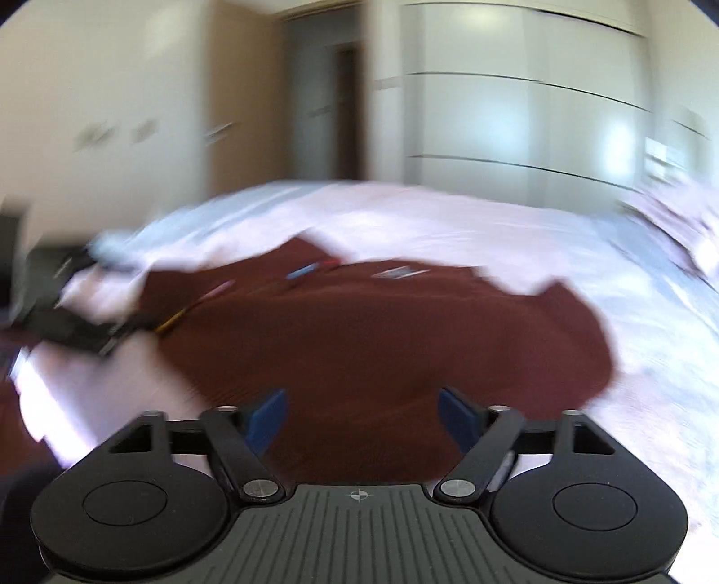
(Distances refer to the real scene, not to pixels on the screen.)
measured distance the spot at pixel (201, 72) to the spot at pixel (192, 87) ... 15.1 centimeters
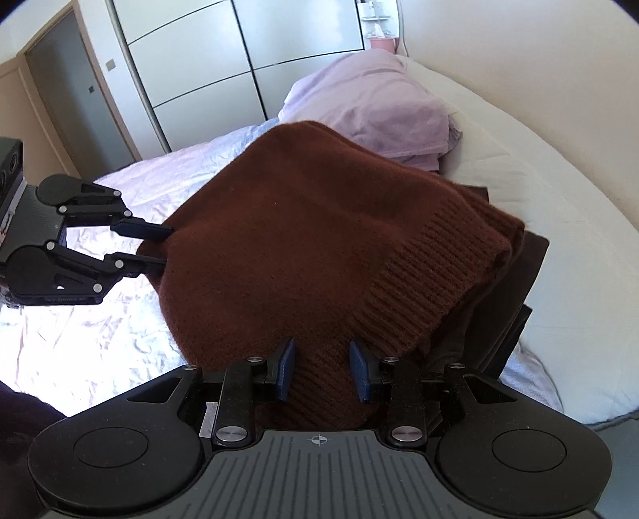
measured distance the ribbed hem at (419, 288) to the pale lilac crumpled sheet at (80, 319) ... 100.7 centimeters
